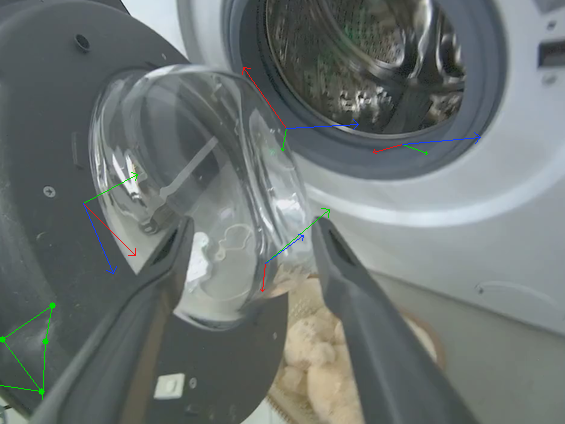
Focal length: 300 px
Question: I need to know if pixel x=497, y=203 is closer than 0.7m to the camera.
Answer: yes

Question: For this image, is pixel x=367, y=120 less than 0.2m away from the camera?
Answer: no

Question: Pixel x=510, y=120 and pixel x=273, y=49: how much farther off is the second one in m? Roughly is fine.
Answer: My estimate is 0.11m.

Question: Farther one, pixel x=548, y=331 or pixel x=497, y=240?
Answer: The more distant is pixel x=548, y=331.

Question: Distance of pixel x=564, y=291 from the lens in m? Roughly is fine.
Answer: About 0.47m.

